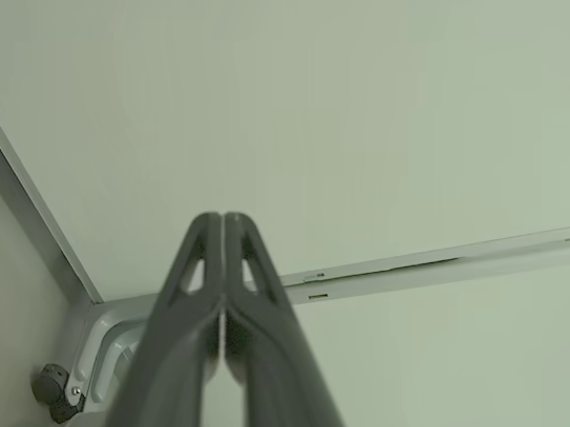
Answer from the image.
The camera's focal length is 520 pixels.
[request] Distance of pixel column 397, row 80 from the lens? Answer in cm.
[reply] 70.9cm
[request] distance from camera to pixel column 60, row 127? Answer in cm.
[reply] 71.6cm
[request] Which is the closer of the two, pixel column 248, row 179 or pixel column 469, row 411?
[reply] Pixel column 248, row 179
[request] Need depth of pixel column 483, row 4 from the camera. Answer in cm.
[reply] 65.6cm
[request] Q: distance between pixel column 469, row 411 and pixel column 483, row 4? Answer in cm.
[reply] 86.4cm
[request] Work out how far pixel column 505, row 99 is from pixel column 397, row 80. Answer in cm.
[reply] 15.1cm
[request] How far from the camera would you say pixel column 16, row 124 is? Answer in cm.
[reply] 70.7cm
